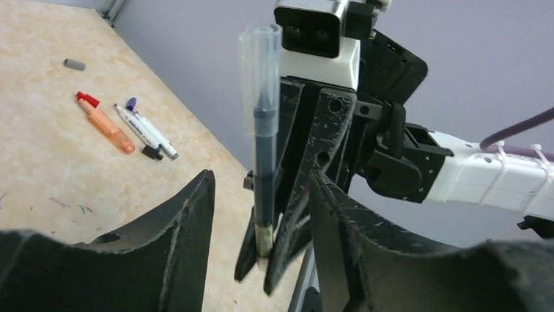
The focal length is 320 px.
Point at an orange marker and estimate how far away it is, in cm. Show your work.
Position in the image: (102, 122)
Endpoints: (78, 92), (129, 153)
Apparent size = √((129 − 78)² + (153 − 92)²) = 80 px
True size ≈ 12.6 cm
Distance = focal length × true size ÷ apparent size = 320 × 12.6 ÷ 80 = 50.4 cm
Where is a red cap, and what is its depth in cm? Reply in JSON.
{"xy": [82, 96], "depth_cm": 48.9}
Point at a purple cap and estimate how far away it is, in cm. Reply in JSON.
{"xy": [130, 106], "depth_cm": 55.8}
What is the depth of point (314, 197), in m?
0.126
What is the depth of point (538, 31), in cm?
54.2
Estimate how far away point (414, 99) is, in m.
0.627
